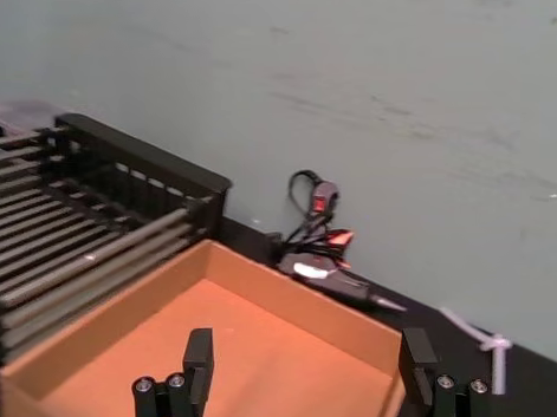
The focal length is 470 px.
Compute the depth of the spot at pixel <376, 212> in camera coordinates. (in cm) Maybe 46.2 cm.
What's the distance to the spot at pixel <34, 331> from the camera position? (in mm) Around 287 mm.
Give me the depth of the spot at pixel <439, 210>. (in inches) Estimated at 16.9 in.
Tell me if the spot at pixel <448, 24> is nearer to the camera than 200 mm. No
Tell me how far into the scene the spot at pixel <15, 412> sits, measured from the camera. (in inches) Around 10.4 in.
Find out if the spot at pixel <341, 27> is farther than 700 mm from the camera No
